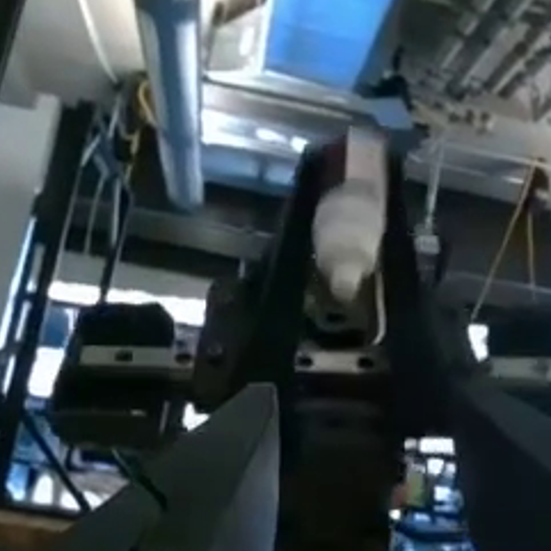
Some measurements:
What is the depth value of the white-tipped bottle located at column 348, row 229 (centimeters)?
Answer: About 18.6 cm.
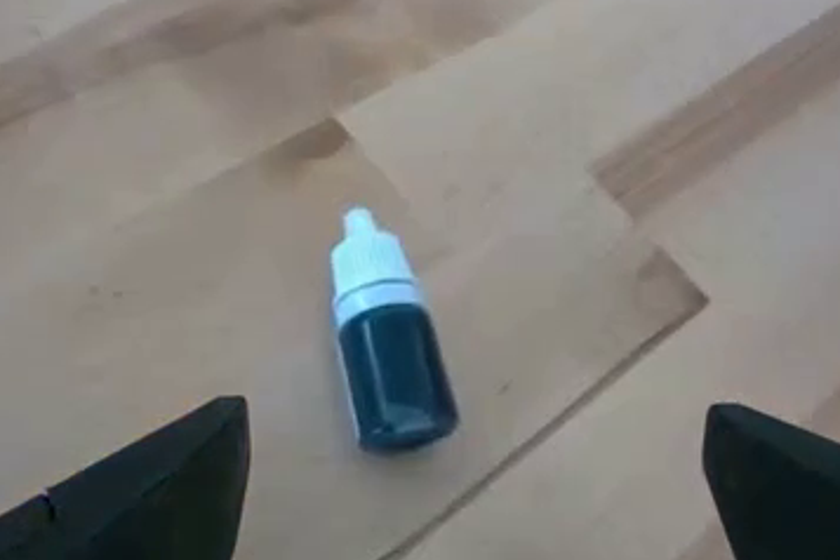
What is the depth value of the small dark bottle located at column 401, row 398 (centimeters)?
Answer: About 13.5 cm.
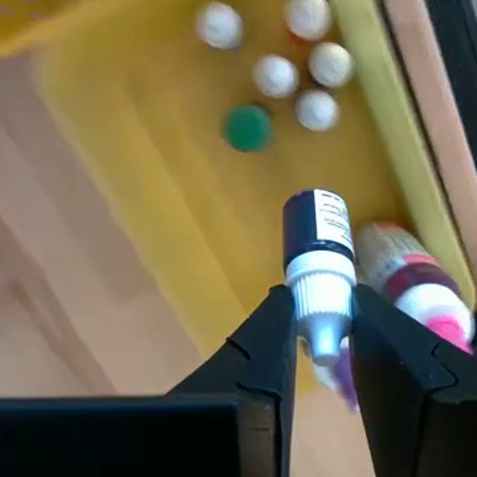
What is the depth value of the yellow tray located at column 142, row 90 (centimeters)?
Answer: About 22.4 cm.
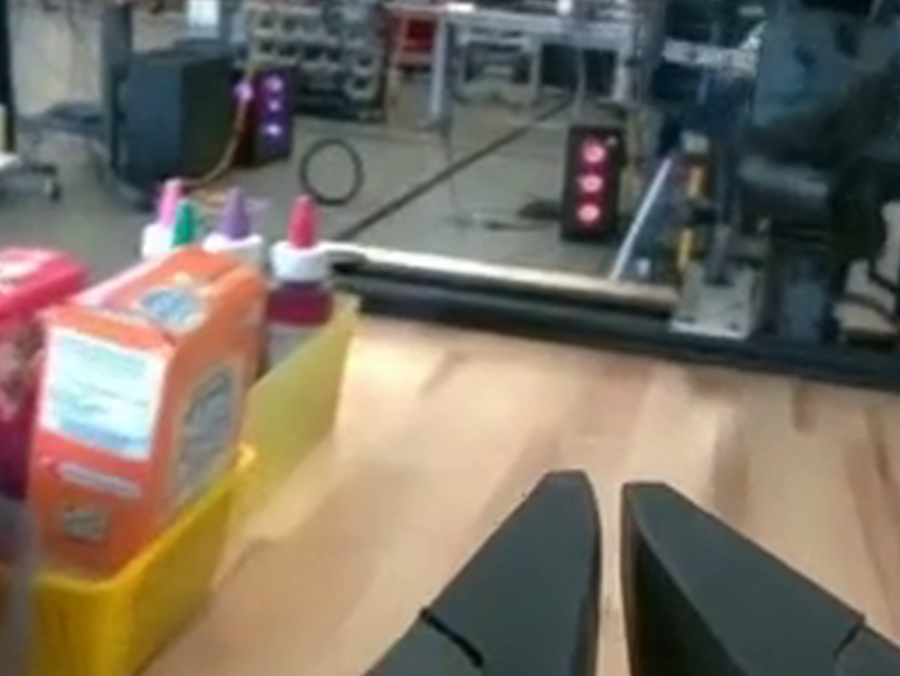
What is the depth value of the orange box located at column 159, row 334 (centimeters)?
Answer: About 30.5 cm.
